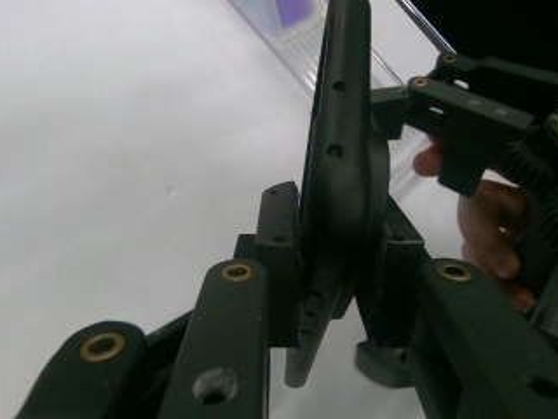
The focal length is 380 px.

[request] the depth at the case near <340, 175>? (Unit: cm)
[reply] 7.6
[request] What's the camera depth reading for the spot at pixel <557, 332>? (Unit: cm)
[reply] 10.0
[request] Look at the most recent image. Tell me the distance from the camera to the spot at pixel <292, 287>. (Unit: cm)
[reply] 7.7
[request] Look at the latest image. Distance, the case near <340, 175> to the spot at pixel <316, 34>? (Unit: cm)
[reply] 33.4
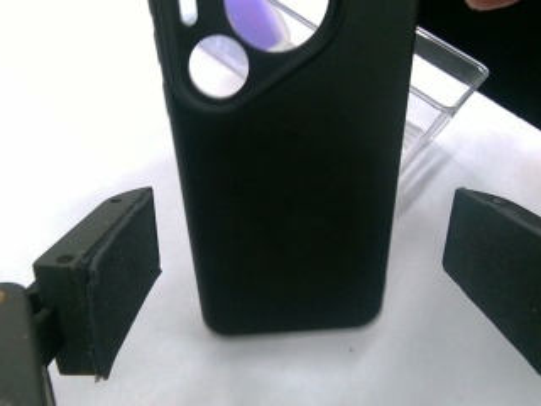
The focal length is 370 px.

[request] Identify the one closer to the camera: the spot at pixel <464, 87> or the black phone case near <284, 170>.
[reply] black phone case near <284, 170>
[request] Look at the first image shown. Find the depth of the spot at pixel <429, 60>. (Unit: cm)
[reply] 43.4
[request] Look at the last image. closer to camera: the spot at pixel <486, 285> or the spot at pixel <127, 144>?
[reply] spot at pixel <486, 285>
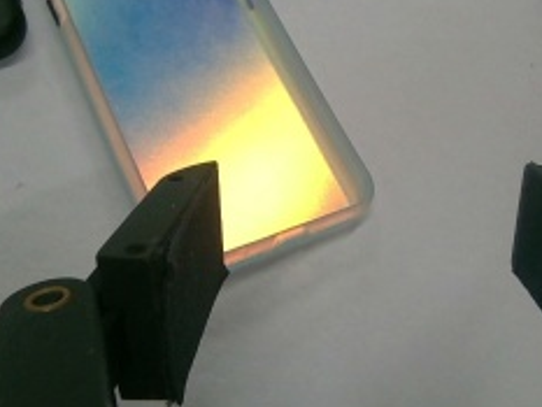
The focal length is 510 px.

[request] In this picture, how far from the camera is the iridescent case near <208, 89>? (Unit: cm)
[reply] 17.5
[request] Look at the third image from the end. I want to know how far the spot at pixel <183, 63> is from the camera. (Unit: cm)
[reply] 28.8
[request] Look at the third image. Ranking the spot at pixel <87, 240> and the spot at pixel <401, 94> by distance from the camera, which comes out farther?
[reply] spot at pixel <401, 94>
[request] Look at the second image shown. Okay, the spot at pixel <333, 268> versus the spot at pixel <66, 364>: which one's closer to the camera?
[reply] spot at pixel <66, 364>
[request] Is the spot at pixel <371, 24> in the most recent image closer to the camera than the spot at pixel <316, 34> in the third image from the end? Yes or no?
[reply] yes
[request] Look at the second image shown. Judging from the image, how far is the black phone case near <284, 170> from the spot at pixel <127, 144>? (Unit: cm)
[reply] 14.1
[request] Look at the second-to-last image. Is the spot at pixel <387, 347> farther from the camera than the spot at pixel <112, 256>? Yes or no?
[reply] yes
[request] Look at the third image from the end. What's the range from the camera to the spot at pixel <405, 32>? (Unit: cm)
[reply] 43.8
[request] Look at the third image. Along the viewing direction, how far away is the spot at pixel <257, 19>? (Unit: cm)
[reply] 19.7
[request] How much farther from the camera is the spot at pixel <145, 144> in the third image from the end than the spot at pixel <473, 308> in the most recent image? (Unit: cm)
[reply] 8.1
